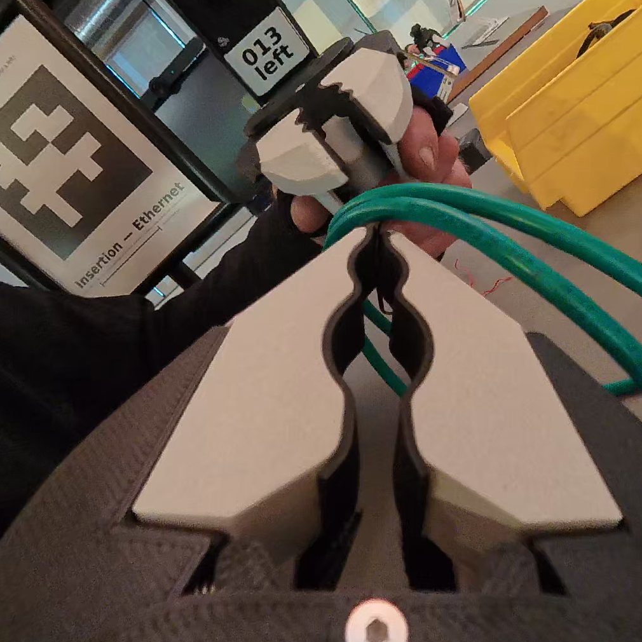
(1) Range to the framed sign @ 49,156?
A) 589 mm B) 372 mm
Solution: A)
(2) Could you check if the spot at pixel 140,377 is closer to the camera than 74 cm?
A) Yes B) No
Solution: A)
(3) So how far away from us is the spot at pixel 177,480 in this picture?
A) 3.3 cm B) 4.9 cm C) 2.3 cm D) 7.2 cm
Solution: D)
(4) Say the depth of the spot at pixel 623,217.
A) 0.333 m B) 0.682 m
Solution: A)
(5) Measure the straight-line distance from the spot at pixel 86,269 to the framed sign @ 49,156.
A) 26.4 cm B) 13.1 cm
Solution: B)
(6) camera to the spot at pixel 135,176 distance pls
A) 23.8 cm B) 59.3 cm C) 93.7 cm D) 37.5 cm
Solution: B)
